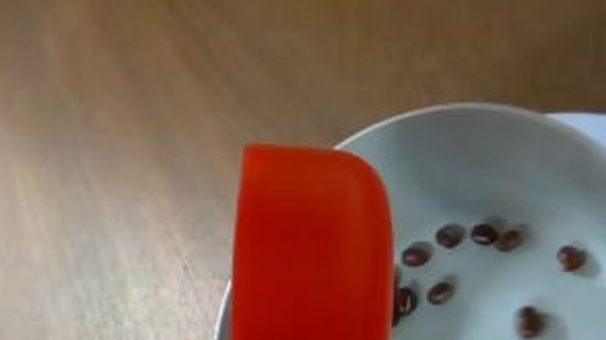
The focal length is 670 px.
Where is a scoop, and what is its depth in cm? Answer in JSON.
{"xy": [314, 240], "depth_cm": 10.3}
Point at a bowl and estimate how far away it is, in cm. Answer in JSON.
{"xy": [475, 161], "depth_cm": 18.3}
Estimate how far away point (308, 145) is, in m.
0.33
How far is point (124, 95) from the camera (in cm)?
45.9
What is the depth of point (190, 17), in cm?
43.5
